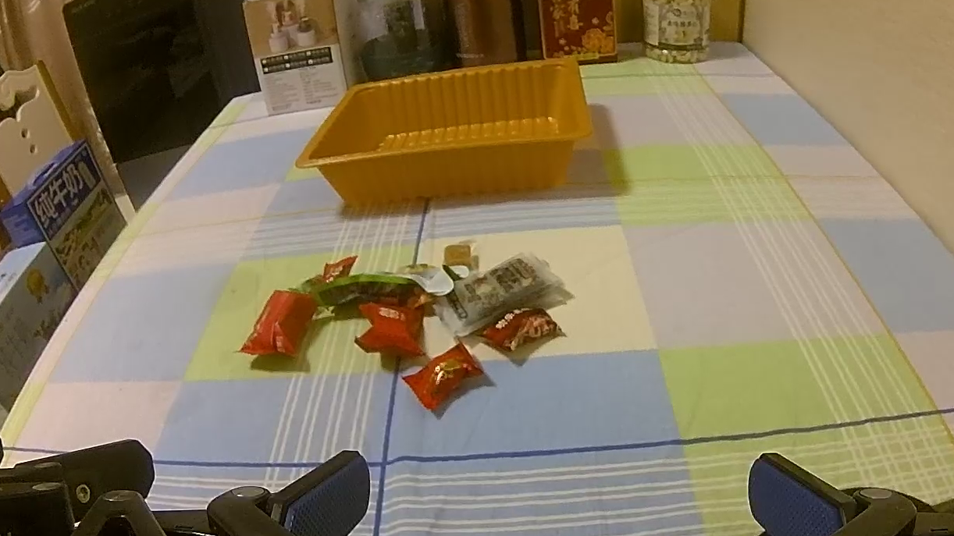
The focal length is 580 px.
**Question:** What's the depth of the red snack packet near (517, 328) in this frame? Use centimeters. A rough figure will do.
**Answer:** About 38 cm.

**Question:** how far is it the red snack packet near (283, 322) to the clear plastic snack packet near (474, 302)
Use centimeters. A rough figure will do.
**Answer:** About 14 cm.

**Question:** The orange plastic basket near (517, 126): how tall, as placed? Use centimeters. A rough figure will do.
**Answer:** About 6 cm.

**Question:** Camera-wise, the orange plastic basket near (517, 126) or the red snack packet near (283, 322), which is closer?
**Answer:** The red snack packet.

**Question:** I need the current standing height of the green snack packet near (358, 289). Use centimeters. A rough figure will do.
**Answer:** About 3 cm.

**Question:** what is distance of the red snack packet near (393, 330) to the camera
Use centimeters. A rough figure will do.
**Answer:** About 37 cm.

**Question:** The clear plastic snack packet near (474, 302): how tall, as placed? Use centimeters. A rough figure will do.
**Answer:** About 2 cm.

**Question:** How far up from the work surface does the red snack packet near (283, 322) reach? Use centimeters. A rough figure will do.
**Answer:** About 3 cm.

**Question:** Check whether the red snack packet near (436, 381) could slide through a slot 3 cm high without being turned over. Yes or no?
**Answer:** Yes.

